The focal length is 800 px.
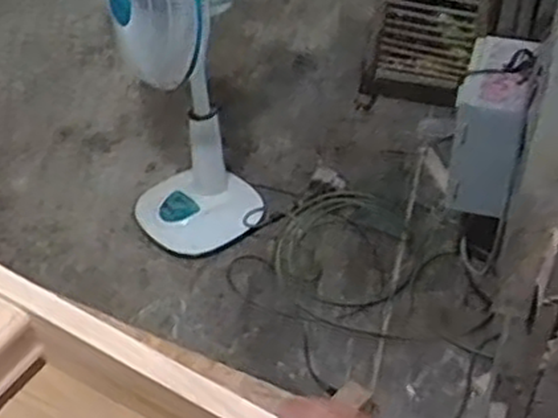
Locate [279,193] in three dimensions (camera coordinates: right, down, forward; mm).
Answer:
(0, -47, 2457)

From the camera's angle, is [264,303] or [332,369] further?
[264,303]

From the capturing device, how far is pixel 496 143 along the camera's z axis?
1752 millimetres

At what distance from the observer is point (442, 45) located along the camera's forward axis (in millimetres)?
2474

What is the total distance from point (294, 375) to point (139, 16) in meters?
0.903

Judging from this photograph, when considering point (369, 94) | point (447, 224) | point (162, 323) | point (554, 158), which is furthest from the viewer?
point (369, 94)

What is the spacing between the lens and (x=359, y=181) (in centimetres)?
236.8

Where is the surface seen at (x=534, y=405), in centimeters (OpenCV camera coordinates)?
(23.5, 18.1, 73.5)

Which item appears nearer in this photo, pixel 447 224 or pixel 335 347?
pixel 335 347

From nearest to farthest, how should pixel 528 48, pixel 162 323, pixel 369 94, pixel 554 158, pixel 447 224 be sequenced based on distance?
pixel 554 158
pixel 528 48
pixel 162 323
pixel 447 224
pixel 369 94

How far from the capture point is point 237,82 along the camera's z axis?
2.918m

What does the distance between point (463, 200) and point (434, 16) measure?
792 mm

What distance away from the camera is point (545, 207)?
112.2 cm

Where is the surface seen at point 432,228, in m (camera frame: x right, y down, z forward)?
(0.430, 0.054, 2.230)

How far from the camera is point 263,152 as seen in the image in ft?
8.445

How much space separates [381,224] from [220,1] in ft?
2.548

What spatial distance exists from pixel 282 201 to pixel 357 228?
0.849 ft

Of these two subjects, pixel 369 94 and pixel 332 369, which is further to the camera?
pixel 369 94

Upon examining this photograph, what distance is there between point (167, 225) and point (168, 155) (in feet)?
1.445

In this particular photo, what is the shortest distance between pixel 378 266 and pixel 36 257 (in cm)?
94.1

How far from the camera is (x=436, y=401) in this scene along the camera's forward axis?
175.0 cm

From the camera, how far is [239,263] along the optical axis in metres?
2.182

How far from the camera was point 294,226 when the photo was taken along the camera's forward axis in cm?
217.5
